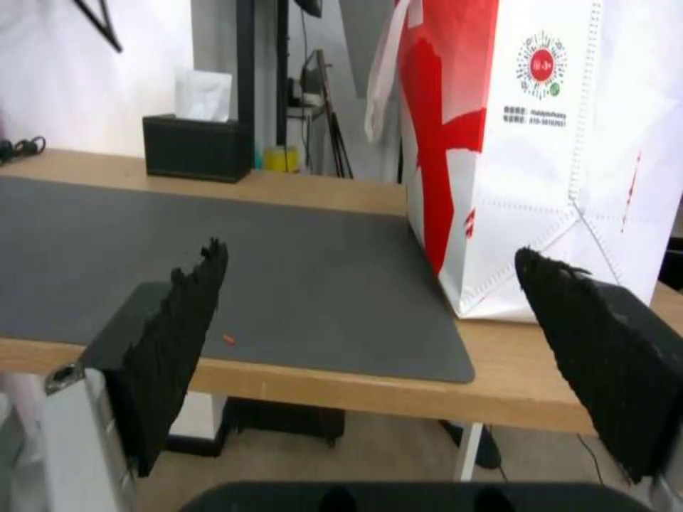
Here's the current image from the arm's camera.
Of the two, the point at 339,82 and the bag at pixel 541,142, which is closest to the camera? The bag at pixel 541,142.
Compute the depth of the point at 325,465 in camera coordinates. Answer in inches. 49.1 in.
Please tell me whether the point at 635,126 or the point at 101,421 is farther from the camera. The point at 635,126.
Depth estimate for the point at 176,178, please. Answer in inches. 29.5 in.
